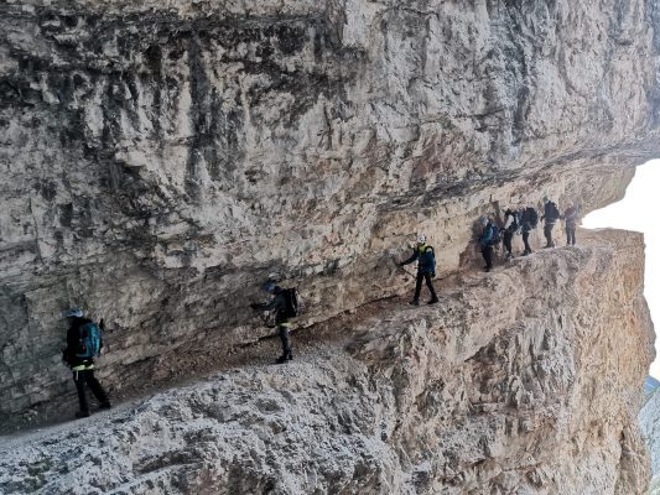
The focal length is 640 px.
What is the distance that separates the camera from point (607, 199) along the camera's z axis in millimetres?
19039

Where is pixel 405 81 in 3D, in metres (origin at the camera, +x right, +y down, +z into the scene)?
(0.96, -2.11, 8.11)

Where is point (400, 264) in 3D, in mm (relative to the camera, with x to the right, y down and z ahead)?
(1069, 253, 9724)

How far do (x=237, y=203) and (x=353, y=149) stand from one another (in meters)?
1.63

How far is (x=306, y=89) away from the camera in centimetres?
742

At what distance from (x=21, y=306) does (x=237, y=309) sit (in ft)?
8.59

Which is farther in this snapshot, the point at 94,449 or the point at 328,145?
the point at 328,145

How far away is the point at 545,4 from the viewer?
9865 mm

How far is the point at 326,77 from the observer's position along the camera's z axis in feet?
24.7

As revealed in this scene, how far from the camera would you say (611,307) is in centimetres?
1454

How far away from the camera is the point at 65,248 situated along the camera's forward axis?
21.9ft

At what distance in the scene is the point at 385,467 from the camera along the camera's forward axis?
25.7 feet

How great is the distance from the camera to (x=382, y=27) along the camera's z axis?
25.4 ft

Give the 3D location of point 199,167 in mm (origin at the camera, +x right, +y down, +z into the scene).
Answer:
(-1414, -869, 6988)

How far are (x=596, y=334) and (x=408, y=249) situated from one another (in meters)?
5.89

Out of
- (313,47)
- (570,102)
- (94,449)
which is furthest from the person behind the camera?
(570,102)

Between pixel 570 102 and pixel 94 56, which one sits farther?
pixel 570 102

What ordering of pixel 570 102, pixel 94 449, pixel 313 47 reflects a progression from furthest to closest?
pixel 570 102 → pixel 313 47 → pixel 94 449

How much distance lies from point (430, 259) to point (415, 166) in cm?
149

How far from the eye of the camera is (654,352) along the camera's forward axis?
57.5ft

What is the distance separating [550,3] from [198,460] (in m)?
8.38

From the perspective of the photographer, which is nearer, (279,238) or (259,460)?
(259,460)

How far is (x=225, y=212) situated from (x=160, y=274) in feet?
3.50
